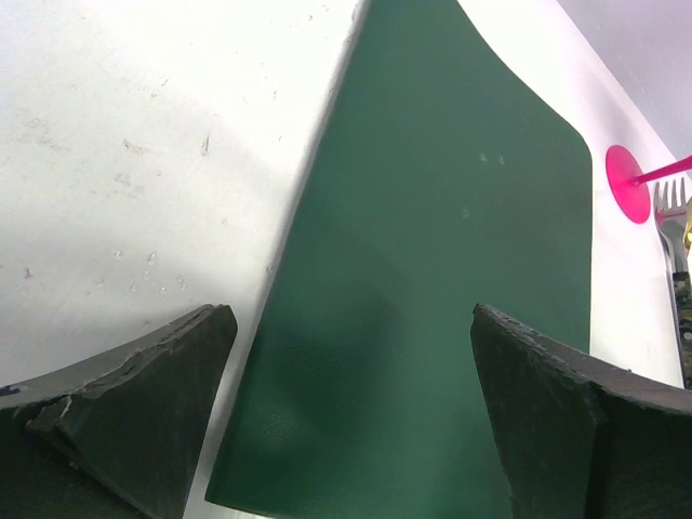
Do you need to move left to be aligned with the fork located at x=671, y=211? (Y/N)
N

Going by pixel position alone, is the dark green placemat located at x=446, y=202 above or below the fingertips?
Above

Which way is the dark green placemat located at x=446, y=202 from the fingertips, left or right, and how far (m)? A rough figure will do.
Right 0.05 m

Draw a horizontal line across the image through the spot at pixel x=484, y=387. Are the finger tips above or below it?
Above

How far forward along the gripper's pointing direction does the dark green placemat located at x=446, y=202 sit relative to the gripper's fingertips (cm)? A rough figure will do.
9 cm

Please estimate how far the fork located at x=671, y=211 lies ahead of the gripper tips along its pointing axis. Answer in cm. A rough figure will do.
21 cm

